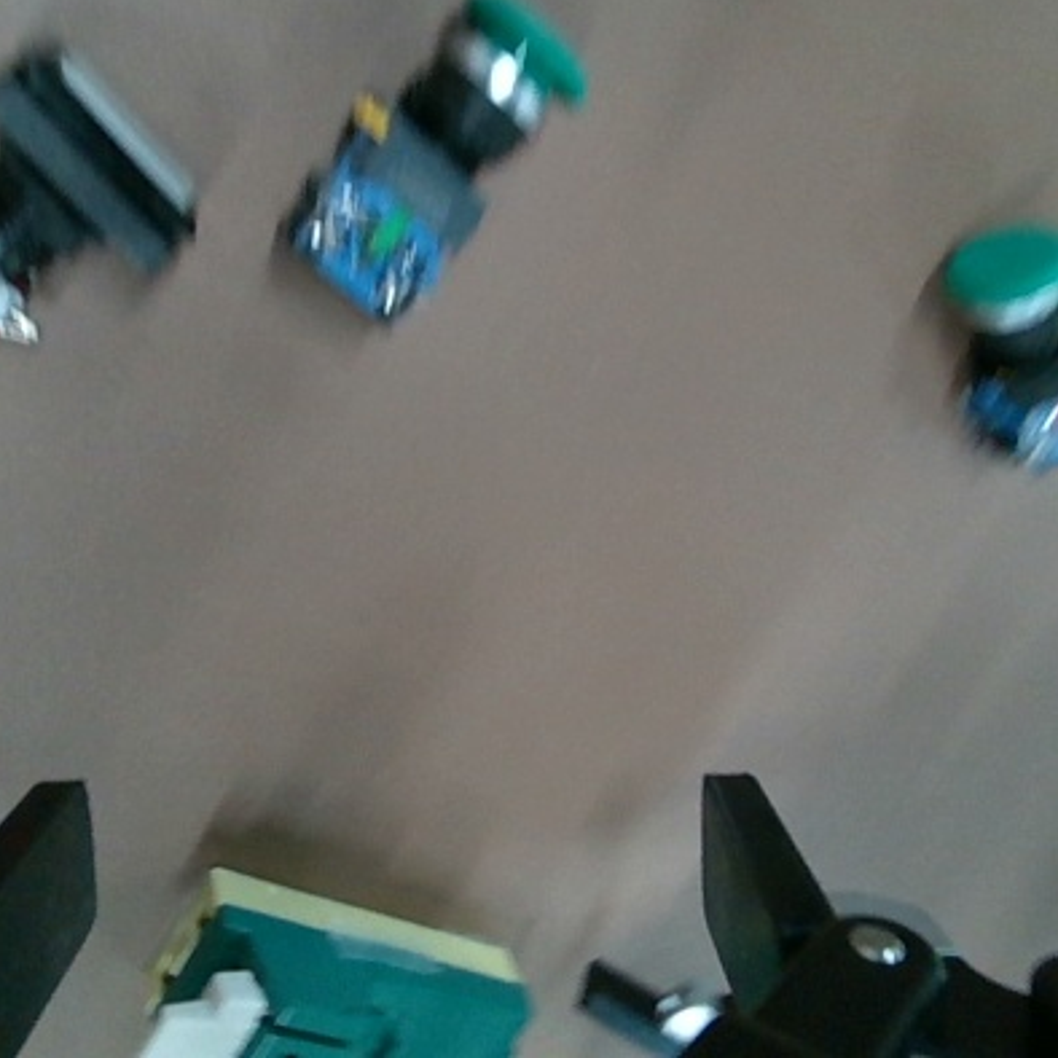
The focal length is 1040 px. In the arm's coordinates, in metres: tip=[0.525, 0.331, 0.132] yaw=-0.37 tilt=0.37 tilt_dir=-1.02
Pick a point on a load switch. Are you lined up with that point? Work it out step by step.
Load switch: at (366, 992)
Going straight down, the gripper lands at: (273, 479)
Offset right in the picture ≈ 0.011 m
Offset up in the picture ≈ -0.156 m
Picture right, in the arm's axes = (cos(yaw), sin(yaw)) = (cos(-0.37), sin(-0.37)) = (0.932, -0.362)
Picture up, in the arm's axes = (-sin(yaw), cos(yaw)) = (0.362, 0.932)
Move = offset right × picture right + offset up × picture up = 0.011 × (0.932, -0.362) + (-0.156) × (0.362, 0.932) = (-0.046, -0.149) m
New position = tip + move = (0.525, 0.331) + (-0.046, -0.149) = (0.479, 0.182) m
Distance to move = √((-0.046)² + (-0.149)²) = 0.156 m
Lined up (within 0.02 m)? 0.156 ≥ 0.02, so no
